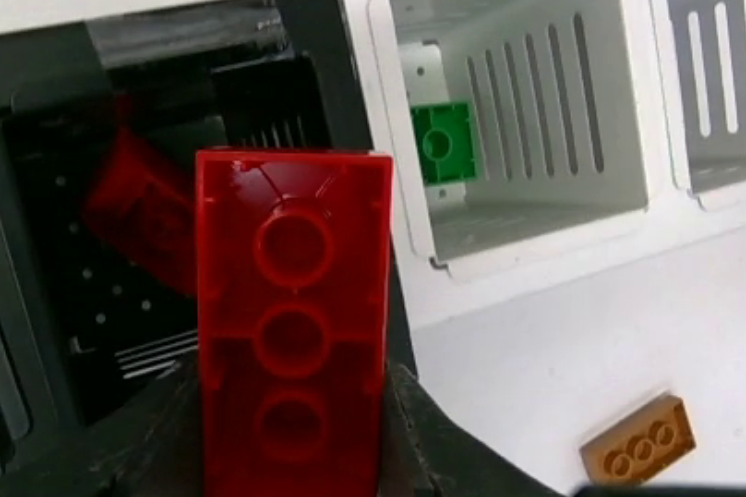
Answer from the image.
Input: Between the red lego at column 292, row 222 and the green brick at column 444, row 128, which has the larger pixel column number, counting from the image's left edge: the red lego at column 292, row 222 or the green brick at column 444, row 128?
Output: the green brick
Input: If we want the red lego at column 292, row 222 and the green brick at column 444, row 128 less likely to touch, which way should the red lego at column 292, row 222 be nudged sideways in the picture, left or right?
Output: left
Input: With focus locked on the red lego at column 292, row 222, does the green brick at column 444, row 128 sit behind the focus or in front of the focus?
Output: behind the focus
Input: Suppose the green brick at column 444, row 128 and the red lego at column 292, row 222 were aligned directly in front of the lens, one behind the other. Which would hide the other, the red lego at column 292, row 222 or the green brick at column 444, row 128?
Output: the red lego
